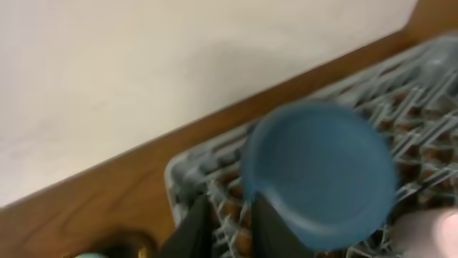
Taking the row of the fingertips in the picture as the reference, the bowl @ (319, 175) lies above it.
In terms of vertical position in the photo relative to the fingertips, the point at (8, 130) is further up.
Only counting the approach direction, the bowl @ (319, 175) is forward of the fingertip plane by 152 millimetres.
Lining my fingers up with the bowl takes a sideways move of 107 millimetres right.
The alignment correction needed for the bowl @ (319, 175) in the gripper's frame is 107 millimetres right and 92 millimetres down.
